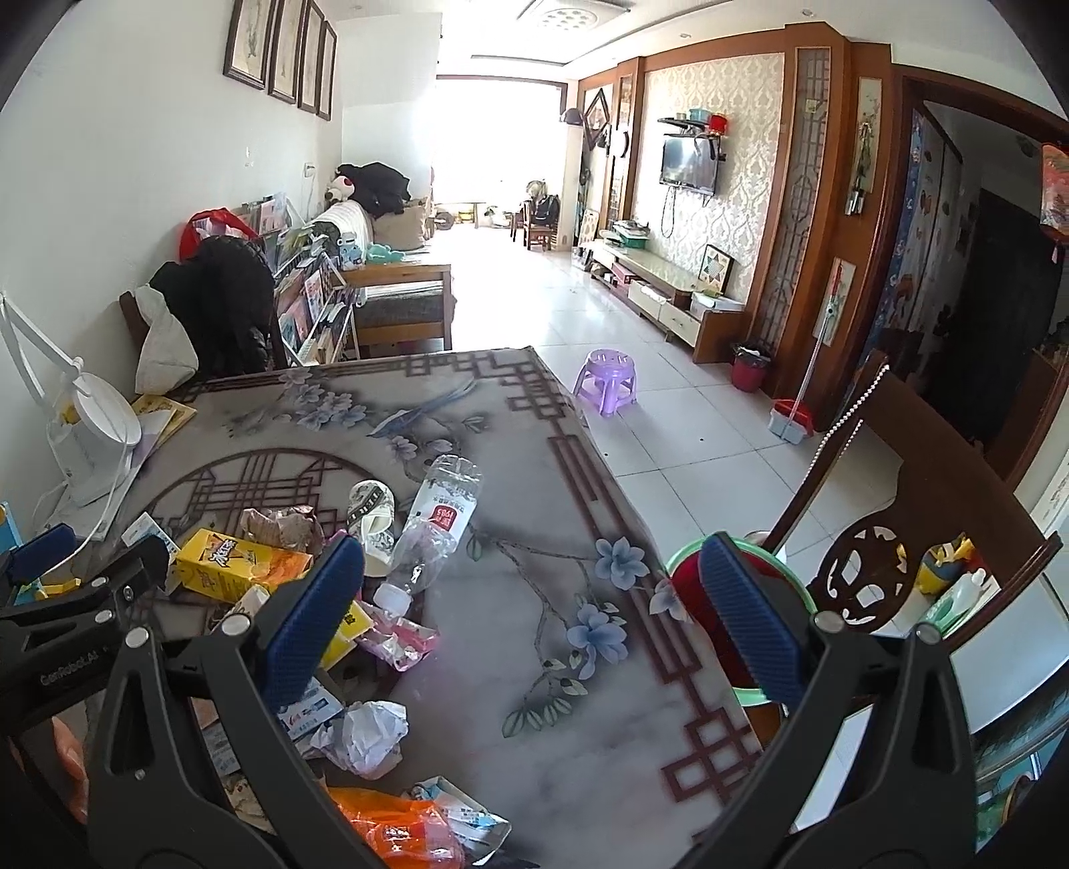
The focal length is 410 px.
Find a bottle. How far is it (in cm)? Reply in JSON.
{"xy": [443, 508], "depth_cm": 37.4}
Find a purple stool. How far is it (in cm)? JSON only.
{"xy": [610, 369], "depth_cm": 189.5}
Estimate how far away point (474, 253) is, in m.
4.236
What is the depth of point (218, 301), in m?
0.670
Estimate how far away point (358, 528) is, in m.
0.355
